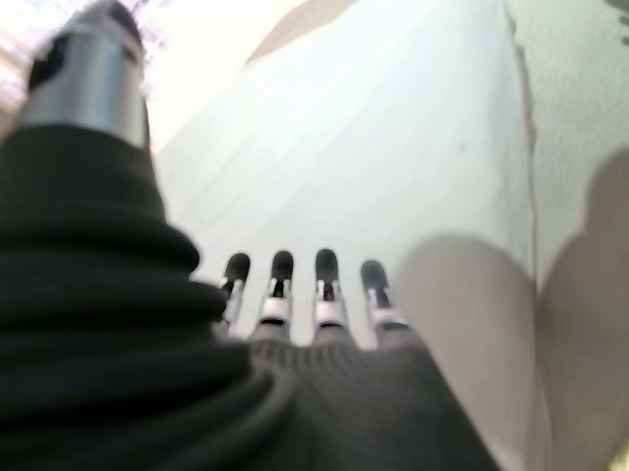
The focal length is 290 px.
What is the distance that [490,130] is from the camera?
1.022 feet

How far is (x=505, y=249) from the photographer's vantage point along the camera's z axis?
288 millimetres

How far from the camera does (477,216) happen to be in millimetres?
293

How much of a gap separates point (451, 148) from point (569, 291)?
202mm

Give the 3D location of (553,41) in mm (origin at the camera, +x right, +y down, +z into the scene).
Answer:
(323, -238, 349)

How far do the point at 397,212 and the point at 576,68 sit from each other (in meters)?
0.272

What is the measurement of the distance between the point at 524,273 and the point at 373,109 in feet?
0.913

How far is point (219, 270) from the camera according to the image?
0.474m

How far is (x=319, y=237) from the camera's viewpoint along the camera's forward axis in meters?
0.378

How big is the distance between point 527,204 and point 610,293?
0.125m

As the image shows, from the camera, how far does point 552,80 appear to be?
0.340m

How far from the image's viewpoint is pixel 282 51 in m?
0.718

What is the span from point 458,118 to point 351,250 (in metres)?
0.190

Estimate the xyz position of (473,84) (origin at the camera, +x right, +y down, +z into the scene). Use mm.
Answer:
(212, -175, 338)

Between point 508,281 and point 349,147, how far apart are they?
25.0 centimetres

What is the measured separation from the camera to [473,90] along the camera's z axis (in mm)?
335

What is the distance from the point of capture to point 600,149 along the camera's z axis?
0.320 m

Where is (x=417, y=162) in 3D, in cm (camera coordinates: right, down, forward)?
(14.8, -8.6, 33.9)
